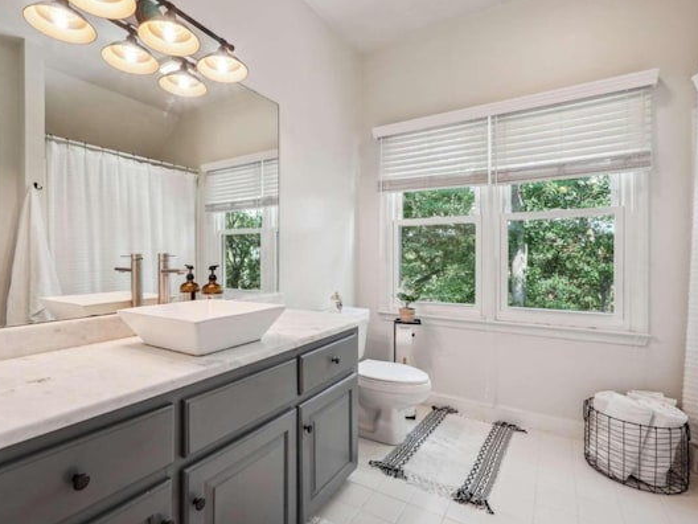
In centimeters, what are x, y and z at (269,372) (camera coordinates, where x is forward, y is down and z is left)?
(129, 38, 28)

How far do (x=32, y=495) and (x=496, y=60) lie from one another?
10.3ft

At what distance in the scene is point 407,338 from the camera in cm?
280

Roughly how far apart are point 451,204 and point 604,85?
43.3 inches

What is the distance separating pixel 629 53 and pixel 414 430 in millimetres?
2614

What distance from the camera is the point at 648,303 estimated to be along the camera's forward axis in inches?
92.2

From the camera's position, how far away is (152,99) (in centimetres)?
160

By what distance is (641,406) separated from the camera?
2073 millimetres

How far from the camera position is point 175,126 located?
1697 mm

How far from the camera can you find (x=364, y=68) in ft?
10.4

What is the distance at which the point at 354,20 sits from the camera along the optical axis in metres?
2.72

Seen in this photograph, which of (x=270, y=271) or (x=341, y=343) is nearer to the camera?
(x=341, y=343)

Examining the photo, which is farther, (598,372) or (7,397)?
(598,372)

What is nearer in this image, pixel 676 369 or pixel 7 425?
pixel 7 425

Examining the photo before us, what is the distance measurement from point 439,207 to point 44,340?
252 cm

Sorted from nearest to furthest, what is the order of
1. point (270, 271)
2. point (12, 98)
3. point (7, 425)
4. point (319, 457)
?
point (7, 425)
point (12, 98)
point (319, 457)
point (270, 271)

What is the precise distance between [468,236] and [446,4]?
1579 mm

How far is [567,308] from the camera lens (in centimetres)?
259

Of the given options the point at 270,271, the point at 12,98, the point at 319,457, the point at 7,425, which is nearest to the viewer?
the point at 7,425

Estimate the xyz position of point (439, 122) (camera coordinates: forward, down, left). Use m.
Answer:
(2.80, -1.01, -0.64)

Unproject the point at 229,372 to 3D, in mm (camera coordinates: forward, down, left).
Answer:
(1145, 336, 368)

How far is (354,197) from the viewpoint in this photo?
3.13 metres

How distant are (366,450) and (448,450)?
1.57 feet
